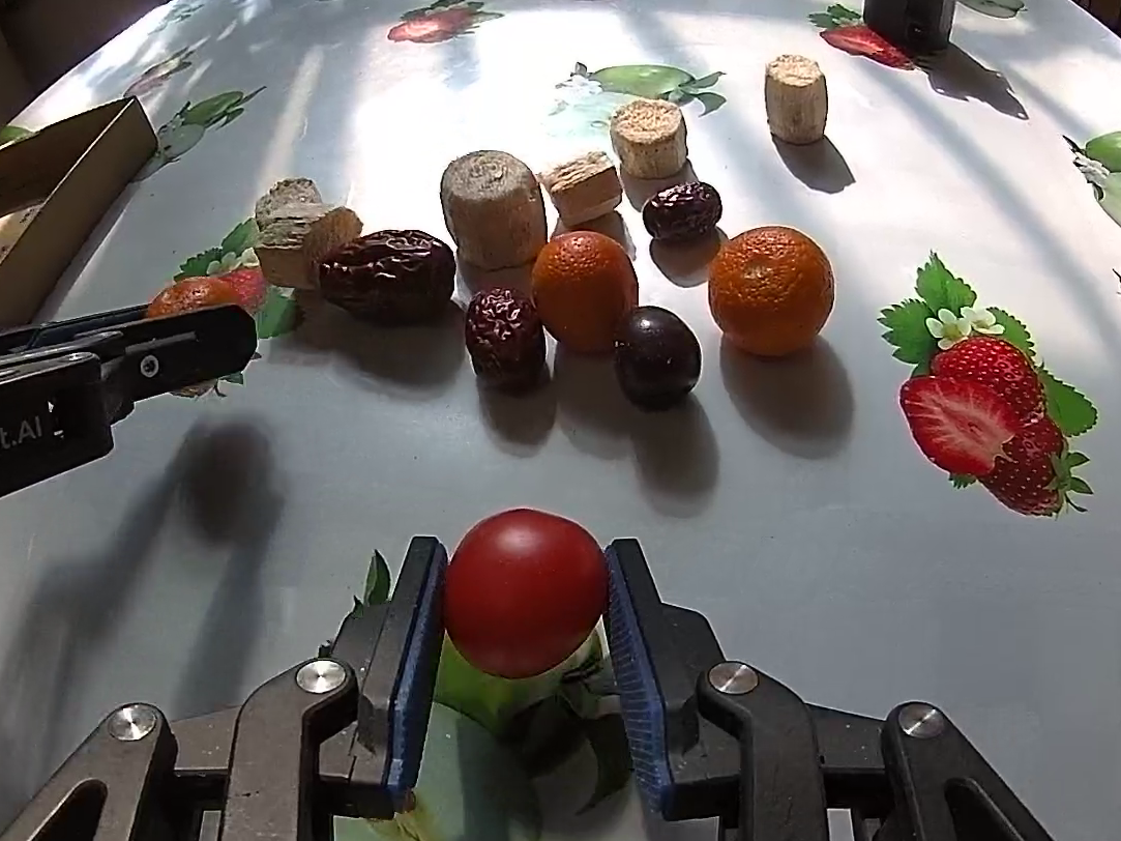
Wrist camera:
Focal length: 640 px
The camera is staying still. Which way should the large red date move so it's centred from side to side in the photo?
right
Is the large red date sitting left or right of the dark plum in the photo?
left
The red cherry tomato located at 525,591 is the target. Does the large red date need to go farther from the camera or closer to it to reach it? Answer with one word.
closer
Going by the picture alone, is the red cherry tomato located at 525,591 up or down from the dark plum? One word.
down
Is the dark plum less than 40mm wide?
yes
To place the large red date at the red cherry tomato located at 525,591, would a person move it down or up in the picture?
down
